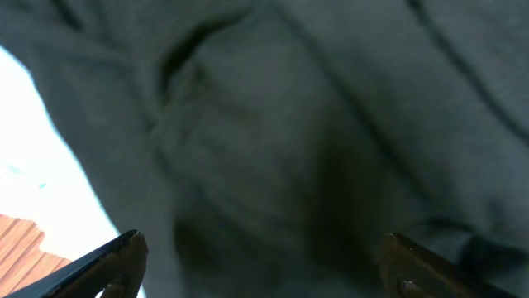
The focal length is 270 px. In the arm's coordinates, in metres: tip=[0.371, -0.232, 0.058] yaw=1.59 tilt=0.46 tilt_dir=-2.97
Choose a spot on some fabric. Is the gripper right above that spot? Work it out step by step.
Fabric: pixel (285, 128)
Going straight down, the gripper lands at: (268, 219)
Error right in the image ≈ 0.008 m
Error up in the image ≈ 0.046 m
Image right, in the arm's axes = (cos(yaw), sin(yaw)) = (cos(1.59), sin(1.59)) = (-0.019, 1.000)
Image up, in the arm's axes = (-sin(yaw), cos(yaw)) = (-1.000, -0.019)
Move = error right * image right + error up * image up = 0.008 * (-0.019, 1.000) + 0.046 * (-1.000, -0.019) = (-0.046, 0.007) m
Target = tip + move = (0.371, -0.232) + (-0.046, 0.007) = (0.325, -0.225) m
Distance to move = sqrt((-0.046)^2 + 0.007^2) = 0.047 m
Lined up (within 0.02 m)? 0.047 >= 0.02, so no
